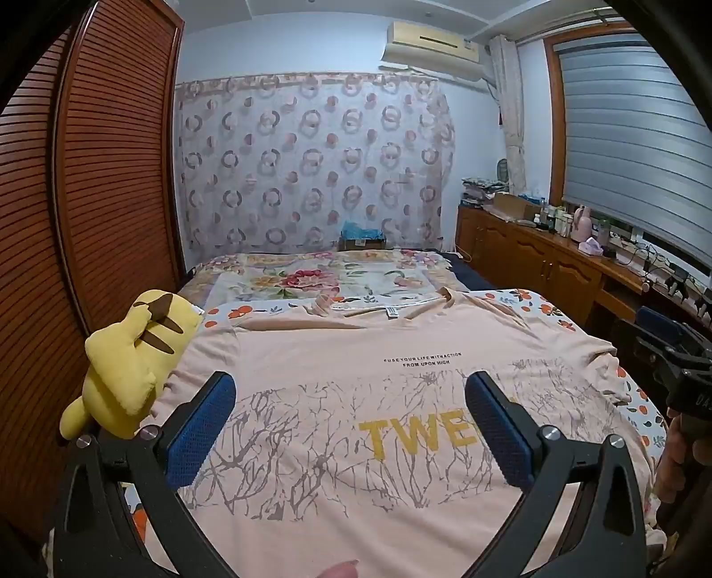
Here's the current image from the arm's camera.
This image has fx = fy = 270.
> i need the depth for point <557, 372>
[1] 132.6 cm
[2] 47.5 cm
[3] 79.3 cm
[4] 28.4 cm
[4] 28.4 cm
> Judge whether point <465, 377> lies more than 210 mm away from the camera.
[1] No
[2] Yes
[2] Yes
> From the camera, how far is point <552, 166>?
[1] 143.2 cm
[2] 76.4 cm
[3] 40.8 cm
[1] 143.2 cm
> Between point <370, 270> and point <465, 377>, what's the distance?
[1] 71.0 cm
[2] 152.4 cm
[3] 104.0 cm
[3] 104.0 cm
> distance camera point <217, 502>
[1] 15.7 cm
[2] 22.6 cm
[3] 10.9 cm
[1] 15.7 cm
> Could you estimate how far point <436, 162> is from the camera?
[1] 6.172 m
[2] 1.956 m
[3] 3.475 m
[2] 1.956 m
